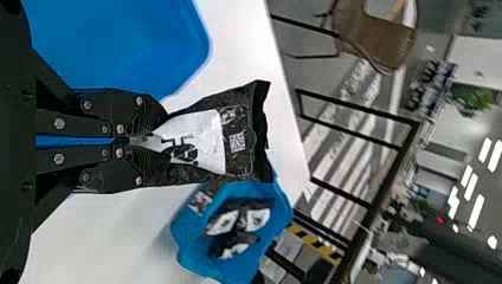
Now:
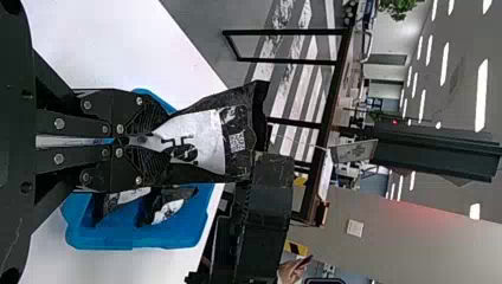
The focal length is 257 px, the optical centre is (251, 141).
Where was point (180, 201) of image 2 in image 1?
[246, 246]
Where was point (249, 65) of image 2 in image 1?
[308, 123]
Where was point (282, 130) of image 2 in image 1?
[319, 192]
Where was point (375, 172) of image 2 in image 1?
[405, 267]
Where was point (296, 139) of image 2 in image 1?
[330, 204]
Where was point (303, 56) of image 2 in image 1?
[359, 129]
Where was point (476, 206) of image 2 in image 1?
out of view
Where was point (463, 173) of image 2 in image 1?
out of view
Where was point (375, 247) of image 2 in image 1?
out of view
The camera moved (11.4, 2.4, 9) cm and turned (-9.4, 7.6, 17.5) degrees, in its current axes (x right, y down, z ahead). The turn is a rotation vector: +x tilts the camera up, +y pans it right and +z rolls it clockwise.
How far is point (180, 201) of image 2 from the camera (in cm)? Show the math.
In image 1: (246, 246)
Lens distortion: small
With the camera's turn undone = (246, 246) rotated by (9.4, -7.6, -17.5) degrees = (237, 202)
Disparity in x = 237 - 180 = 57 px
Pixels from centre = 237 - 251 = -14 px
Depth = (focal length × move right - pixels from centre × move ahead) / disparity = (257 × 11.4 - (-14) × 9) / 57 = (2929.8 - (-126)) / 57 = 3055.8 / 57 = 53.6 cm
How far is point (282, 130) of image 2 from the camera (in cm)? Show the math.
In image 1: (319, 192)
Lens distortion: small
With the camera's turn undone = (319, 192) rotated by (9.4, -7.6, -17.5) degrees = (289, 132)
Disparity in x = 289 - 282 = 7 px, too small to triangulate
Depth ≈ 370.3 cm
